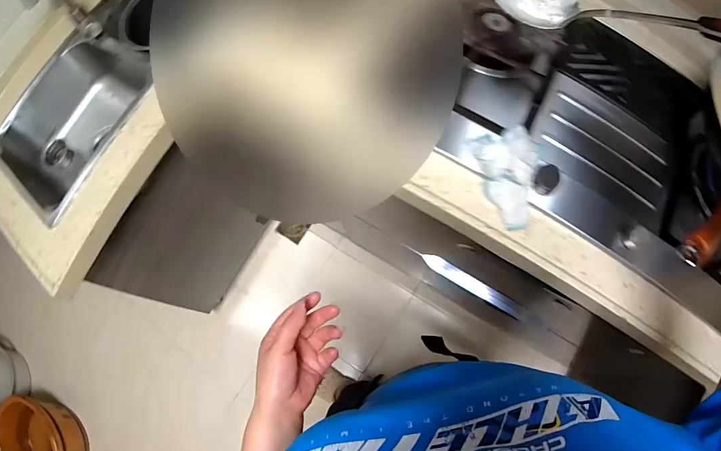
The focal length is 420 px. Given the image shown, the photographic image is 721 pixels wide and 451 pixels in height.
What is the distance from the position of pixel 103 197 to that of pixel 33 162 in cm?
40.1

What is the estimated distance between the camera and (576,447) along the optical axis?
0.646 ft

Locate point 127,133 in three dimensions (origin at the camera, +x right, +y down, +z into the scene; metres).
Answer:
(-0.398, -0.162, 0.619)

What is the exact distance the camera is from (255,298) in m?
1.334

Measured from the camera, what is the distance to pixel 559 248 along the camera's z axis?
525 mm

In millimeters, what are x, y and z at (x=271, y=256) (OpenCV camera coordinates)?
(-297, 105, 1361)

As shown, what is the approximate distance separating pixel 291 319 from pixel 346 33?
1.610ft

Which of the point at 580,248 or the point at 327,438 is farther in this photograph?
the point at 580,248

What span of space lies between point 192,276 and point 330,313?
724 millimetres

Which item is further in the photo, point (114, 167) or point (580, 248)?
point (114, 167)

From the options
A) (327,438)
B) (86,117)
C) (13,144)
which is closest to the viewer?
(327,438)

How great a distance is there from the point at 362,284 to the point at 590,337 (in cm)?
78.9

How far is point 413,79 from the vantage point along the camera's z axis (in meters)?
0.688

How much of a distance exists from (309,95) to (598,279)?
54.7 centimetres

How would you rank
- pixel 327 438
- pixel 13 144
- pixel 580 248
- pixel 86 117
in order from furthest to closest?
pixel 86 117 > pixel 13 144 > pixel 580 248 > pixel 327 438

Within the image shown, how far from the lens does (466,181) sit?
0.556 metres

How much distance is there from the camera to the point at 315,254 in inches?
56.39

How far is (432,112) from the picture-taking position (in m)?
0.721

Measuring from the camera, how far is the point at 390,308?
1287 mm

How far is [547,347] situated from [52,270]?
138.3 cm

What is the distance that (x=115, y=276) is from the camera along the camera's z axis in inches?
27.59

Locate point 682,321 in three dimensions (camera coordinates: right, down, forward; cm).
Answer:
(49.9, 14.3, 48.4)
